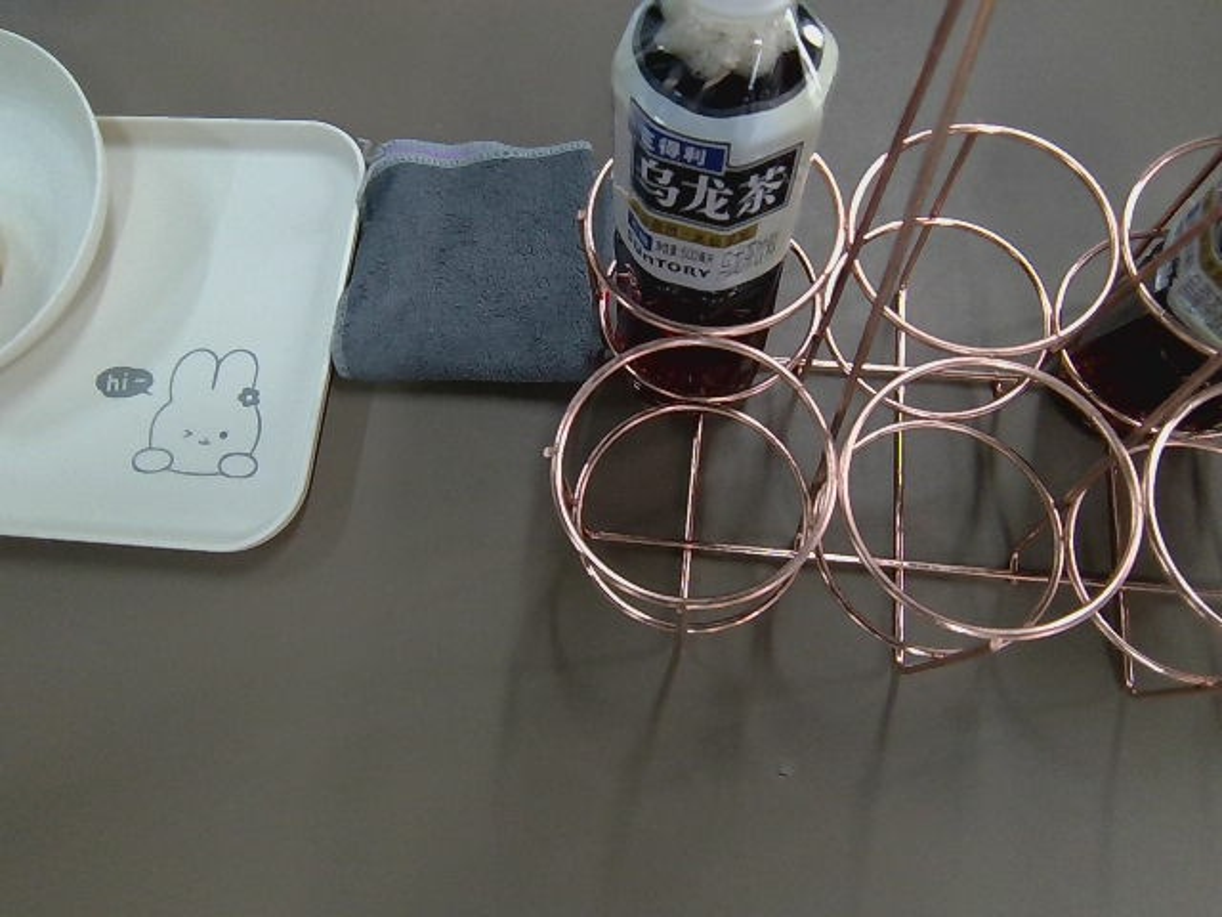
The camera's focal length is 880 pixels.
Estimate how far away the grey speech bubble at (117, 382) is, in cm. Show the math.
Physical size ~ 2.7 cm
Edges: (96, 382), (151, 382)
Size in pixels = 151 - 96 = 55 px
Depth = focal length * physical size / size in pixels = 880 * 2.7 / 55 = 43.2 cm
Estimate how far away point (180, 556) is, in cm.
39.1
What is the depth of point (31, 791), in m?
0.365
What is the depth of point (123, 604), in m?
0.387
